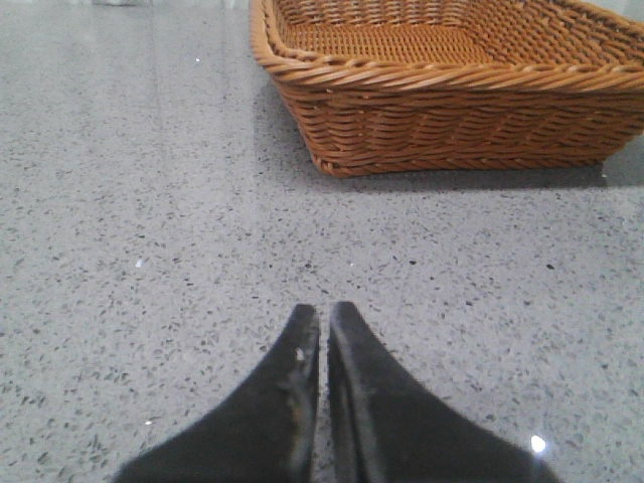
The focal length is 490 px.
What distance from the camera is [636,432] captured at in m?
0.149

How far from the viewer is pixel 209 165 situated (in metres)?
0.269

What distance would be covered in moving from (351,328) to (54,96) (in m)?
0.320

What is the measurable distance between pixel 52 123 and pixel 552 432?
30.3 centimetres

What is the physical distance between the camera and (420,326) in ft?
0.587

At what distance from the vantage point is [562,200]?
0.256 meters

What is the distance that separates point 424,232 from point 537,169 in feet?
0.332

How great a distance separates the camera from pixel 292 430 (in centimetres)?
6.1

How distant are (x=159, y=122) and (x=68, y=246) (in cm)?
12.7

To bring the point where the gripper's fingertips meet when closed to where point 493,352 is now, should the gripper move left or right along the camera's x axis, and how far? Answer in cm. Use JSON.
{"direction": "right", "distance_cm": 5.9}

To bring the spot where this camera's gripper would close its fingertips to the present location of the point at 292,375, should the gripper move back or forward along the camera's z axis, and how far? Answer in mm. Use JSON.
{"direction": "back", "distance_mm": 38}

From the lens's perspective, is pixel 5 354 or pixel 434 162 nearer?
pixel 5 354

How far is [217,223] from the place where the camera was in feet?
0.735

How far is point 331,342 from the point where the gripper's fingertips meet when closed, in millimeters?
19

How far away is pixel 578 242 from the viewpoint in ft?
0.748

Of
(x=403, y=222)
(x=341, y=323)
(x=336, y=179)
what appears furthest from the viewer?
(x=336, y=179)

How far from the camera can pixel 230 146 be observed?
11.34 inches

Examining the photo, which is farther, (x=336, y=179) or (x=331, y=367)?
(x=336, y=179)

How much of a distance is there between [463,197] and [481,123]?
0.038m

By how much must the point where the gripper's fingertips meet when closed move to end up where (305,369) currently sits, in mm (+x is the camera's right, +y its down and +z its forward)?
(-2, -9, -36)

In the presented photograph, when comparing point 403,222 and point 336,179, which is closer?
point 403,222

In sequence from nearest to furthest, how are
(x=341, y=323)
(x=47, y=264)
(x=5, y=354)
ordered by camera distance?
(x=341, y=323), (x=5, y=354), (x=47, y=264)

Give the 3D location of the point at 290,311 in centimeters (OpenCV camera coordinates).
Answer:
(-1.2, 3.3, 18.1)

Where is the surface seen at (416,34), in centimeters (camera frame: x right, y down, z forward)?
(8.8, -17.5, 46.8)

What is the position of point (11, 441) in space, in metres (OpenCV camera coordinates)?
(-0.085, 0.060, 0.136)

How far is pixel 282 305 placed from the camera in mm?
184
